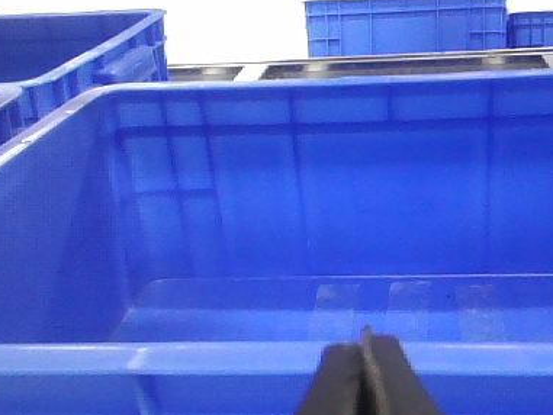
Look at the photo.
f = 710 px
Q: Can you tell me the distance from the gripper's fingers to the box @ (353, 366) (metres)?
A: Looks like 0.017 m.
